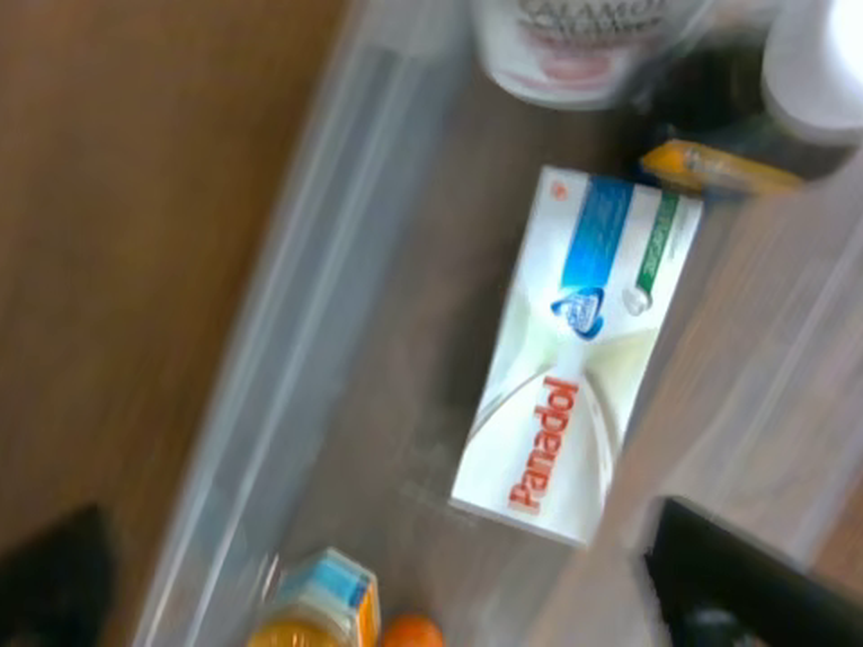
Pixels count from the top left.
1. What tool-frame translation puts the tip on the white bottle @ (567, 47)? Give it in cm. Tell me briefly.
5.1 cm to the right, 7.0 cm up and 10.7 cm forward from the fingertips.
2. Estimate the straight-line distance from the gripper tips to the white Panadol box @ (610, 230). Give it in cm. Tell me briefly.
I'd put it at 13.7 cm.
